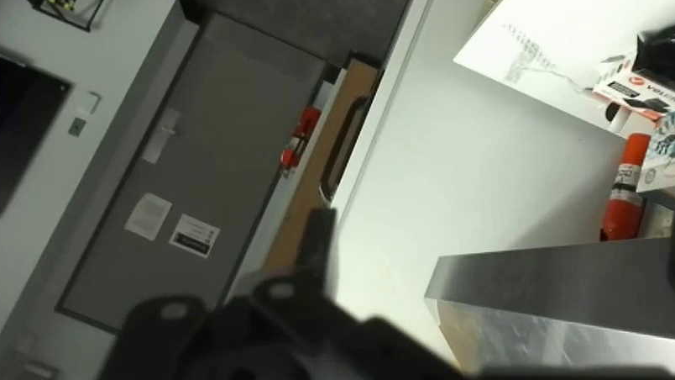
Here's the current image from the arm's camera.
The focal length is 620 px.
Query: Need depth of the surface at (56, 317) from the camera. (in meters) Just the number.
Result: 4.868
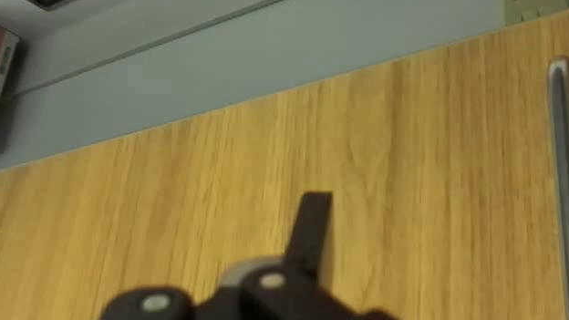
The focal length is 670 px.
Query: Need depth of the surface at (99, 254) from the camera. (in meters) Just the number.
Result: 0.369
